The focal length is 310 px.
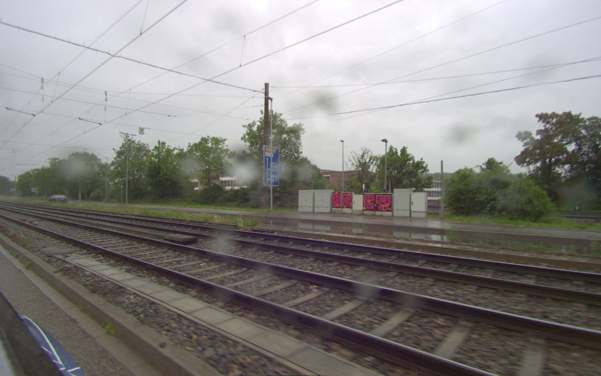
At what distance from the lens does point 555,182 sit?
2991 cm

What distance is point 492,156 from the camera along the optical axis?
18.4m

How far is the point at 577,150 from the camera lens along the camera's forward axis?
91.2 feet

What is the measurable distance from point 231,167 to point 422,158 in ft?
98.4

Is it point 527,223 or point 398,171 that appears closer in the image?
point 527,223

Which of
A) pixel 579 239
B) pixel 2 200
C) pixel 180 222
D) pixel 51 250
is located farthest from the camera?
pixel 2 200

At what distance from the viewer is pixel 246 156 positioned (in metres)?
49.6

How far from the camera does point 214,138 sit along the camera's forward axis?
170 feet

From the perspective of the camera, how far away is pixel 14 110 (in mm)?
15926

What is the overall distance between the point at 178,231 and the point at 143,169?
5662cm

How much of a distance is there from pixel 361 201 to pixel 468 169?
689cm

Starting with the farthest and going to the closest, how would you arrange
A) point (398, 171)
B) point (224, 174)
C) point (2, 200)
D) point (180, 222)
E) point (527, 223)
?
point (2, 200)
point (224, 174)
point (398, 171)
point (180, 222)
point (527, 223)

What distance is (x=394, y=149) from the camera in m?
38.2

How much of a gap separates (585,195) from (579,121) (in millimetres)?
7650

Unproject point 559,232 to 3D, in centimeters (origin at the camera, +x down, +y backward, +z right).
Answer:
(160, -1126, 951)

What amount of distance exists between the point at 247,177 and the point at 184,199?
20.0m

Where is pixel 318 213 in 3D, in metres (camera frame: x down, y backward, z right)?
(1.85, -22.15, 1.63)

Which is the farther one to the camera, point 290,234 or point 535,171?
point 535,171

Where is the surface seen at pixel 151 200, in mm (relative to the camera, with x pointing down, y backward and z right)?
(2483, -60609, -27911)

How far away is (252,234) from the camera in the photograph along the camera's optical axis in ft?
36.5

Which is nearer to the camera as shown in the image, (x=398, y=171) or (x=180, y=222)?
(x=180, y=222)

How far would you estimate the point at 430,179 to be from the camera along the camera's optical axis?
3492 centimetres

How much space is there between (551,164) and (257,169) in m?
33.4
